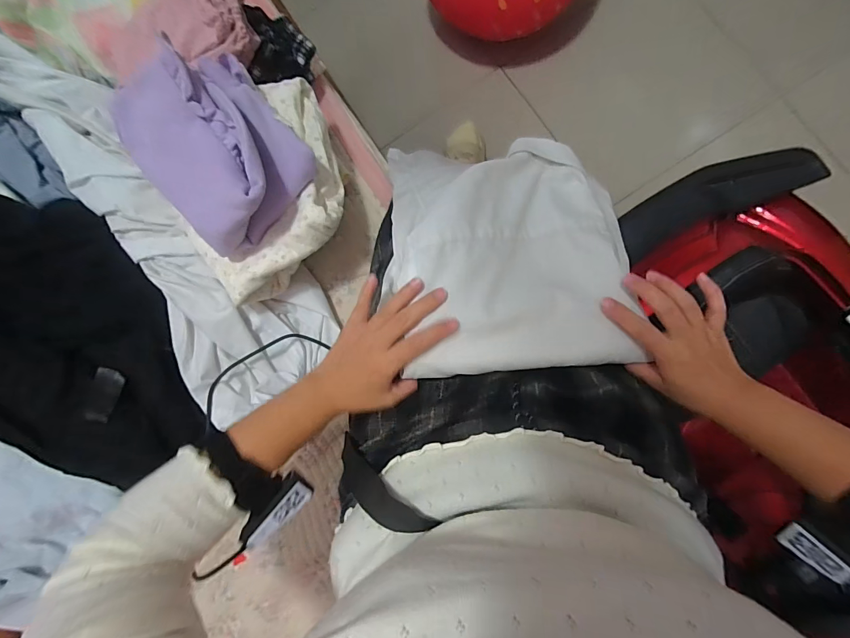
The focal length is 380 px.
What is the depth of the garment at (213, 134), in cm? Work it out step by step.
Opposite edges: (142, 65), (281, 216)
Physical span ≈ 22.3 cm
Span in pixels = √((281 - 142)² + (216 - 65)²) = 205 px
Depth = focal length × physical span / span in pixels = 380 × 22.3 / 205 = 41.3 cm
